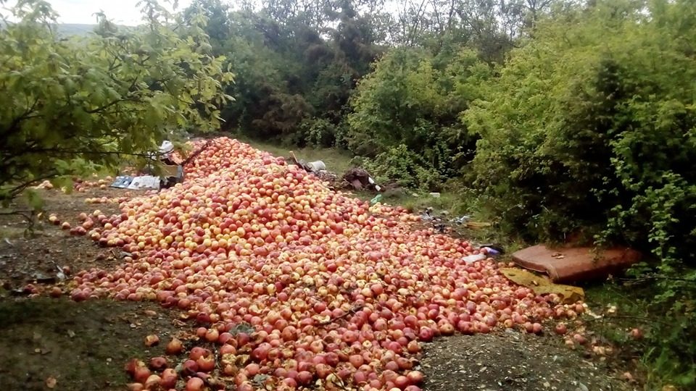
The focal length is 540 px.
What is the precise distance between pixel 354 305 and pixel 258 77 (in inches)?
431

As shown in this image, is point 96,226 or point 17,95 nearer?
point 17,95

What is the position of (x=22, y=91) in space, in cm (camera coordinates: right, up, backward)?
(-141, 45, -234)

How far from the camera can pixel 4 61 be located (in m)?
2.45

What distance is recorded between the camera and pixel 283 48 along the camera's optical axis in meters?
15.0

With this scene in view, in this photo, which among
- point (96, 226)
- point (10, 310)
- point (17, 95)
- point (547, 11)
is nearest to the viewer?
point (17, 95)

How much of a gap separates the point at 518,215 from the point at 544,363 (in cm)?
252

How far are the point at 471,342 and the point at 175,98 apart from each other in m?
2.31

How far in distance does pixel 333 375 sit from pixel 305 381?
0.15 m

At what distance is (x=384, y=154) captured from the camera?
952cm

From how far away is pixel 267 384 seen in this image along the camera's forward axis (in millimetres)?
2820

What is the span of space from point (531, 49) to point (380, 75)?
3531 millimetres

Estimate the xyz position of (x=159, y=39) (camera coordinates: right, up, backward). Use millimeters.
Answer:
(-977, 808, -2779)

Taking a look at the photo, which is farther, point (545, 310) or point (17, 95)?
point (545, 310)

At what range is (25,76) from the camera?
7.36 ft

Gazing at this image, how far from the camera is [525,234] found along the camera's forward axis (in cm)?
545

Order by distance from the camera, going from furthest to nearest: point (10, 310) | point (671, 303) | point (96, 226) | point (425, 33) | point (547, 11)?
1. point (425, 33)
2. point (547, 11)
3. point (96, 226)
4. point (671, 303)
5. point (10, 310)

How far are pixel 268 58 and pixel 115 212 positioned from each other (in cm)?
928

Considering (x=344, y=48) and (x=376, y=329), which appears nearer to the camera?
(x=376, y=329)

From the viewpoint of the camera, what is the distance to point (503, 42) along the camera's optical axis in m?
11.4

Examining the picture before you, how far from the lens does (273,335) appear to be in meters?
3.21

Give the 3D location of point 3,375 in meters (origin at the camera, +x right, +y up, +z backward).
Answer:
(-1.56, -0.82, -2.44)

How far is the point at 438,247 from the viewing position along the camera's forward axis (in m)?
5.28
